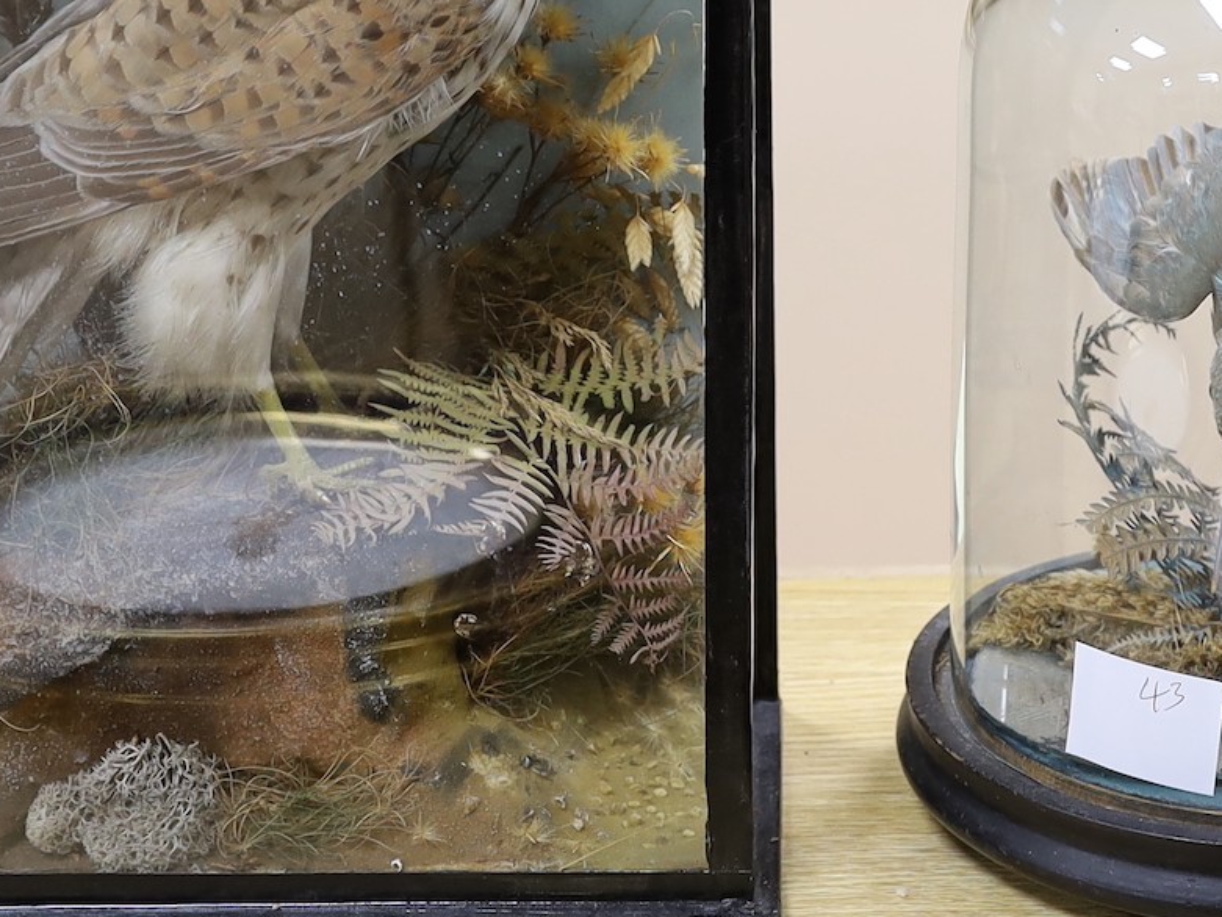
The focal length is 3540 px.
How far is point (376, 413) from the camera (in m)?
0.958
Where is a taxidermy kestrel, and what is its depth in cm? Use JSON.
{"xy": [199, 115], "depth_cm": 93.3}
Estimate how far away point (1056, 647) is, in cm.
100.1
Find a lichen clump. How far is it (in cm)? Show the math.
Pixel: (133, 808)
Endpoints: (28, 830), (222, 789)
Size in the image = sqrt((222 - 28)**2 + (830 - 789)**2) = 198 px
True size ~ 5.5 cm
Distance = focal length * true size / size in the image = 3540 * 5.5 / 198 = 98.3 cm
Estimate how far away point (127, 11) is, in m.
0.934
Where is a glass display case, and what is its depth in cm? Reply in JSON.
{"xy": [155, 205], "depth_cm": 93.9}
